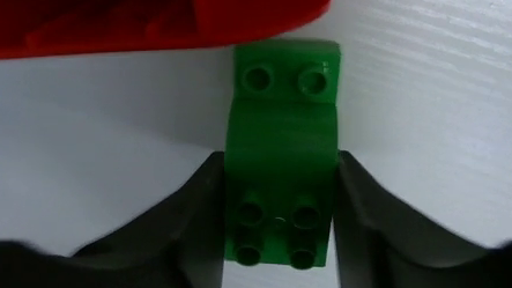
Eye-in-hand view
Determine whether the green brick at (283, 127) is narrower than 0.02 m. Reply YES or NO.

NO.

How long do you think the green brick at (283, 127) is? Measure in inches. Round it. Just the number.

3

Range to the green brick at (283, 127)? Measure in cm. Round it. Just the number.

13

